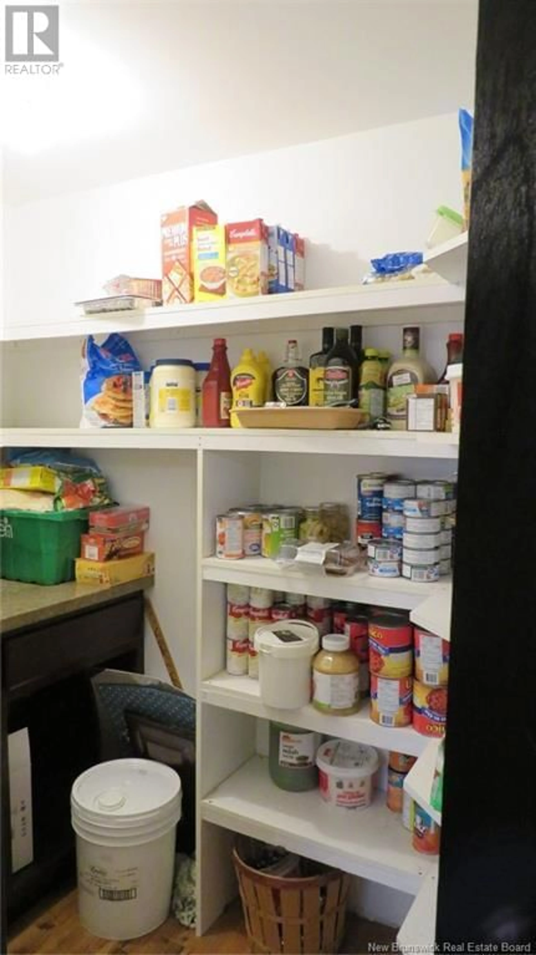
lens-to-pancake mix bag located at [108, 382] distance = 1.88 metres.
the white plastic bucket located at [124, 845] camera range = 1.65 metres.
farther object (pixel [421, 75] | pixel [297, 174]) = Pixel [297, 174].
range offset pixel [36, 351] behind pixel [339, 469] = 0.46 metres.
